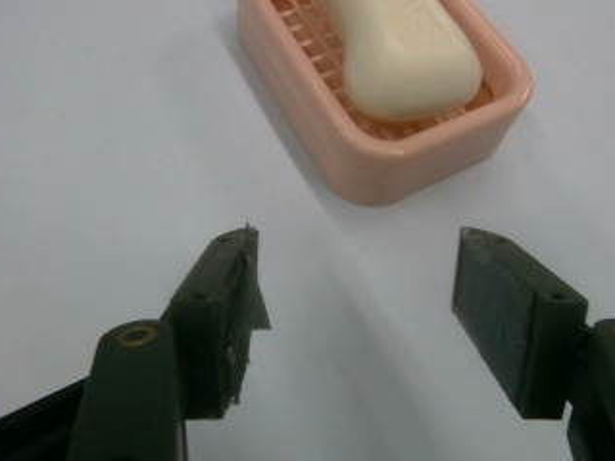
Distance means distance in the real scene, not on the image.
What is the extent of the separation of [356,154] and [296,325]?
0.207ft

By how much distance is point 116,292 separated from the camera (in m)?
0.149

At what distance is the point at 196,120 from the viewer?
179 millimetres

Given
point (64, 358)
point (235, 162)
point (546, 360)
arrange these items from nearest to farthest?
1. point (546, 360)
2. point (64, 358)
3. point (235, 162)

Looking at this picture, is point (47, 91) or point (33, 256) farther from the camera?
point (47, 91)

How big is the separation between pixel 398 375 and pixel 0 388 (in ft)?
0.425

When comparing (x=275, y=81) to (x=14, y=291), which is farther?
(x=275, y=81)

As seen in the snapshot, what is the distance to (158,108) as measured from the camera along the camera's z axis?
0.590 ft

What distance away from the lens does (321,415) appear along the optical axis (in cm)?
13.7

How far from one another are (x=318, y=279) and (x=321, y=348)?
25mm

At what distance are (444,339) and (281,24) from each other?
0.430 ft

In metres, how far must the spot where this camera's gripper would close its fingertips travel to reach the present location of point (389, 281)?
0.049

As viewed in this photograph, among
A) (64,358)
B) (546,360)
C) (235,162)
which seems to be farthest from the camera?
(235,162)

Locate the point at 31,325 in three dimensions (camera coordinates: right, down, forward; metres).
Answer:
(-0.093, 0.032, 0.143)

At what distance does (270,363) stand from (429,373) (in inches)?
2.17

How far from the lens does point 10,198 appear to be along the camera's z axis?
16.1 cm

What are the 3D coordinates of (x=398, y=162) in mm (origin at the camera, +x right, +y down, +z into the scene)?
(31, -23, 140)

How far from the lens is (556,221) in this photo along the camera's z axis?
6.64 inches

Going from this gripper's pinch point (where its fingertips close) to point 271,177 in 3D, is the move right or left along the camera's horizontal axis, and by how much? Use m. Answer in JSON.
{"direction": "left", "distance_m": 0.026}

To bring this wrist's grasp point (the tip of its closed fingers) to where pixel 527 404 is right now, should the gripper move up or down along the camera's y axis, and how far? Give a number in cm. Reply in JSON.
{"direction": "down", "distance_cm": 2.4}

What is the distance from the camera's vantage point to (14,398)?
0.134 metres

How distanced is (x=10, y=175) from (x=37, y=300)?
0.054 m

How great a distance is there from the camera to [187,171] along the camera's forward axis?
0.554 feet

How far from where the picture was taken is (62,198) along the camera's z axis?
6.37 inches

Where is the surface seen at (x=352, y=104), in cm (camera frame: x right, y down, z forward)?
(1.7, -4.6, 15.3)

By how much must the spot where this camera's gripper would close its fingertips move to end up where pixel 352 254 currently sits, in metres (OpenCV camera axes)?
(0.005, 0.003, 0.047)

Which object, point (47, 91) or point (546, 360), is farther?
point (47, 91)
